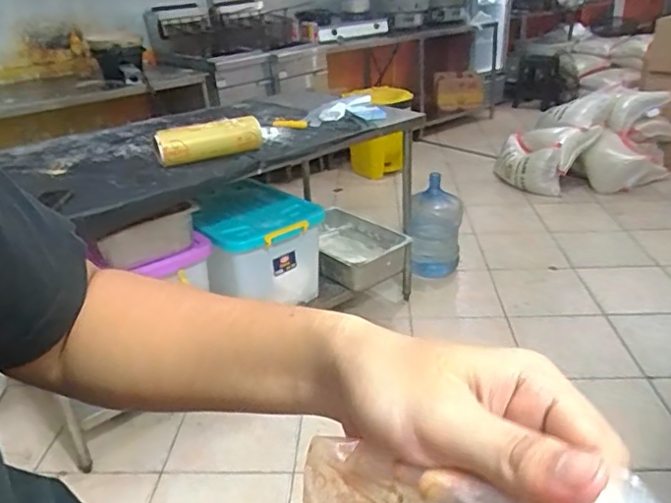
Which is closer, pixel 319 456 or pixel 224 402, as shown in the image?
pixel 319 456

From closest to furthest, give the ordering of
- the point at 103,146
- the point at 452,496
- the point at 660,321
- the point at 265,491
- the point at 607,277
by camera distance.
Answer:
the point at 452,496, the point at 265,491, the point at 103,146, the point at 660,321, the point at 607,277

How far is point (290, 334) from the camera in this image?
27.7 centimetres

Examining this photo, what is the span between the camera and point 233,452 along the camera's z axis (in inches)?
66.81

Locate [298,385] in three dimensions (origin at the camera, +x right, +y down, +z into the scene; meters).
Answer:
(-0.018, 0.066, 0.274)

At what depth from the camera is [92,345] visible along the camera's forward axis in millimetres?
337

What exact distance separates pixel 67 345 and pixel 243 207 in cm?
168.6

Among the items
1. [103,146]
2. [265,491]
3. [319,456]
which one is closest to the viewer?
[319,456]

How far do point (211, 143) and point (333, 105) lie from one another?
639mm

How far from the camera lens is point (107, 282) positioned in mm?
360

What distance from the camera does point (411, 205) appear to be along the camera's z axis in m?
2.498

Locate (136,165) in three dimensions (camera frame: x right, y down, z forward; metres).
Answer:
(-0.608, -0.263, 1.707)

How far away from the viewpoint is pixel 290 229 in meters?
1.864

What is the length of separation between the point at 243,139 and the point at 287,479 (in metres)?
1.019

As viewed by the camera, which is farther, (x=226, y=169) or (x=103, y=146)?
(x=103, y=146)

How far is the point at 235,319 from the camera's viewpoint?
30.1 centimetres

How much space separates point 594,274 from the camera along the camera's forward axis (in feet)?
8.674

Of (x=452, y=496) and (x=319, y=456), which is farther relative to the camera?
(x=319, y=456)

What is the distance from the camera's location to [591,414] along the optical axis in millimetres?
186

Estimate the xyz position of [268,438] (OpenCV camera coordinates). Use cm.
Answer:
(-20.5, 57.4, 170.9)

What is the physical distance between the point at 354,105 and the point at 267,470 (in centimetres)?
132.2

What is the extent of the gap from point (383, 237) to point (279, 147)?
2.811 feet

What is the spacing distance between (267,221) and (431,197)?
2.666ft
